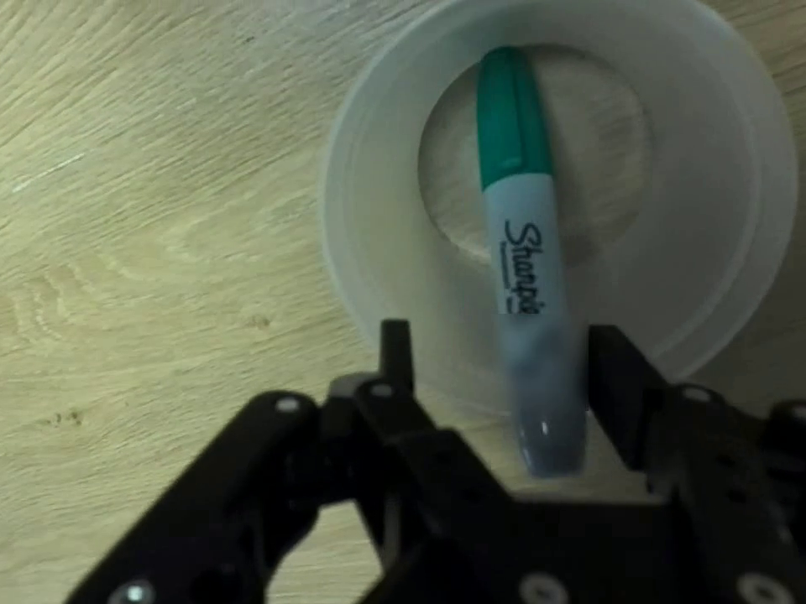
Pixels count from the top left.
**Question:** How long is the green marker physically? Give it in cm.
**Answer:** approximately 13.7 centimetres

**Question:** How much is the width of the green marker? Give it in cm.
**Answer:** approximately 2.0 centimetres

